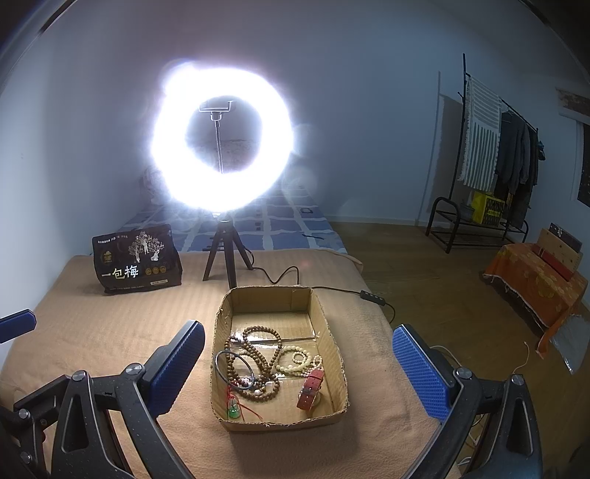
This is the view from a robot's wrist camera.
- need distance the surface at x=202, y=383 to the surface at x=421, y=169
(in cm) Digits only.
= 215.8
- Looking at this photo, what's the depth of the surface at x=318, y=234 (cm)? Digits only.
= 84.9
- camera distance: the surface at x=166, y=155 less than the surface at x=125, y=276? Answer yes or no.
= Yes.
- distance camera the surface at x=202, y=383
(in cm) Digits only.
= 30.0
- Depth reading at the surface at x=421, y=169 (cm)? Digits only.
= 172.9
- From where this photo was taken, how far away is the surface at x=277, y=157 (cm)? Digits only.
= 38.1
